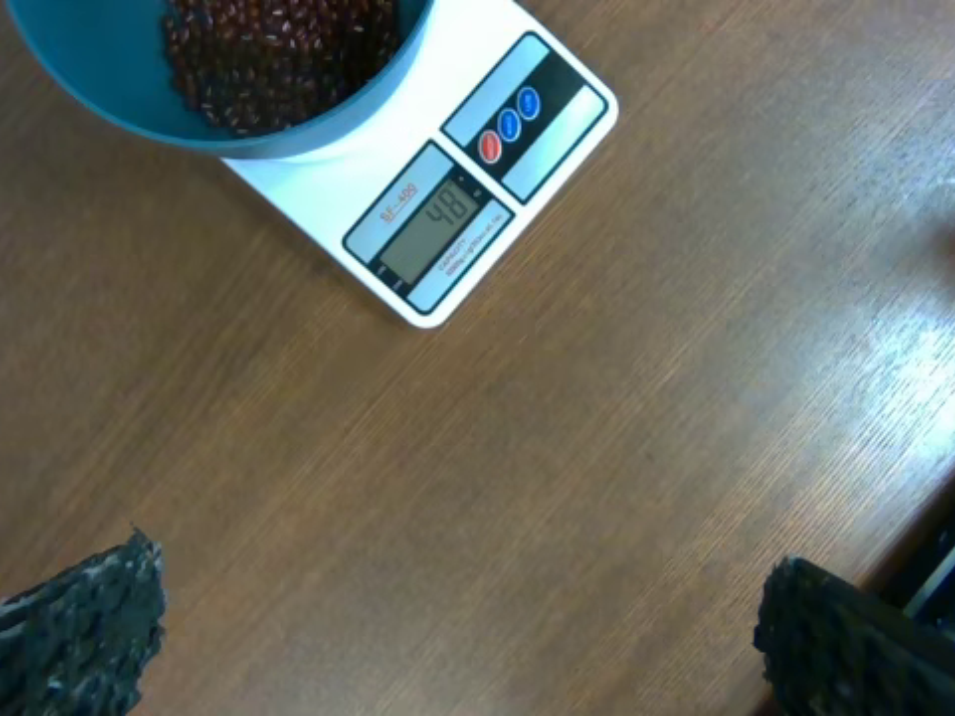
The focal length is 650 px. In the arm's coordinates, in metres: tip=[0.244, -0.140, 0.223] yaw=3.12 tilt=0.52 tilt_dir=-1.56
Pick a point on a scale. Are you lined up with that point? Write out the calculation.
Scale: pixel (416, 197)
Going straight down, the gripper lands at: (479, 457)
Error right in the picture: about -0.031 m
Error up in the picture: about 0.126 m
Picture right, in the arm's axes = (cos(yaw), sin(yaw)) = (cos(3.12), sin(3.12)) = (-1.000, 0.022)
Picture up, in the arm's axes = (-sin(yaw), cos(yaw)) = (-0.022, -1.000)
Move = error right * picture right + error up * picture up = -0.031 * (-1.000, 0.022) + 0.126 * (-0.022, -1.000) = (0.028, -0.127) m
Goal = tip + move = (0.244, -0.140) + (0.028, -0.127) = (0.272, -0.267) m
Distance to move = sqrt(0.028^2 + (-0.127)^2) = 0.130 m
Lined up (within 0.02 m)? 0.130 >= 0.02, so no
